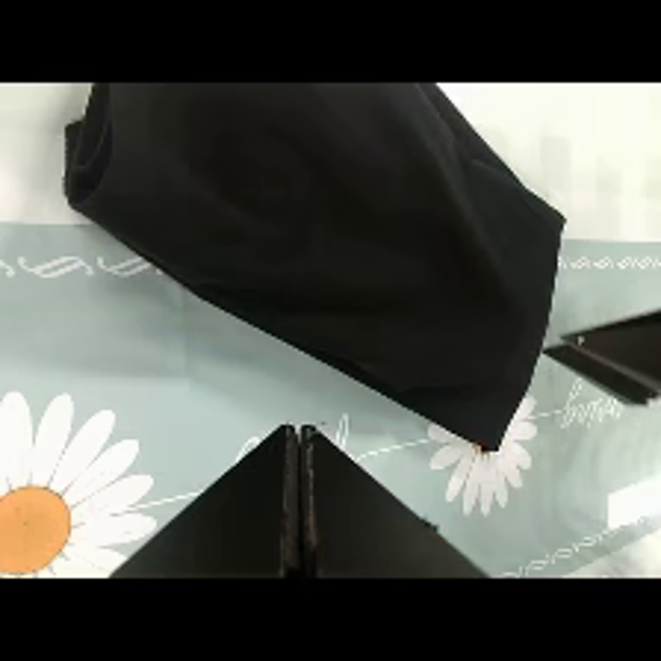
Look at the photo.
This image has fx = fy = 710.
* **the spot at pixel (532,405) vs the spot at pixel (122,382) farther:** the spot at pixel (532,405)
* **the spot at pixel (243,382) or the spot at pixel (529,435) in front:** the spot at pixel (243,382)
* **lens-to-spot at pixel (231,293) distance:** 35.9 centimetres
